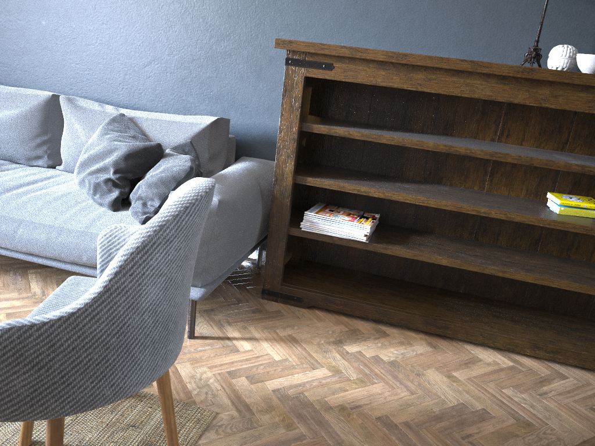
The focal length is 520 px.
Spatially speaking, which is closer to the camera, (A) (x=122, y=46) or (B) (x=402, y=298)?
(B) (x=402, y=298)

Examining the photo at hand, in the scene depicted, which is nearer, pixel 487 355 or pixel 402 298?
pixel 487 355

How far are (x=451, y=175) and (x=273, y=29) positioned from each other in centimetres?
111

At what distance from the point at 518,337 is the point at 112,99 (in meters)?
2.38

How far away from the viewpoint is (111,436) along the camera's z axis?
1499mm

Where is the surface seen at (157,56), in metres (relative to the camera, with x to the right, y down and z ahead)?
(-0.73, -0.92, 2.70)

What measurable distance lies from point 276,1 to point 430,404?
1918 millimetres

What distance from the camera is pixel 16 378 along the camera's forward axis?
38.9 inches

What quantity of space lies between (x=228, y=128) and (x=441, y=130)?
102 cm

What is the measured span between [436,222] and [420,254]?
0.35 meters

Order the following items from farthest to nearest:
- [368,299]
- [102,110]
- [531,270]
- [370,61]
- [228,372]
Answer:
[102,110] → [368,299] → [531,270] → [370,61] → [228,372]

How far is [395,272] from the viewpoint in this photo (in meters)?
2.64

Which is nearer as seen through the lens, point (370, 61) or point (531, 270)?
point (370, 61)

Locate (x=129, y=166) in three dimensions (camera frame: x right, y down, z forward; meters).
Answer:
(-0.69, -0.27, 2.13)

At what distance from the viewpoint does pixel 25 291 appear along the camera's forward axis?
89.1 inches

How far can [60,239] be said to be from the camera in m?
2.02

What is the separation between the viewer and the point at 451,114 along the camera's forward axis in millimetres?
2360

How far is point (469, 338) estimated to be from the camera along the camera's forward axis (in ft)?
7.35

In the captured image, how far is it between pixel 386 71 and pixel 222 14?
1.00 metres

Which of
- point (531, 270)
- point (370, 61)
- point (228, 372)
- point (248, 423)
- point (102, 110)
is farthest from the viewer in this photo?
point (102, 110)

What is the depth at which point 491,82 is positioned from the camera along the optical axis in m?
1.94

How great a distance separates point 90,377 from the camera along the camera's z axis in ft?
3.44

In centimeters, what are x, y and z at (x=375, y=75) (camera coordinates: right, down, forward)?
(31, -62, 204)
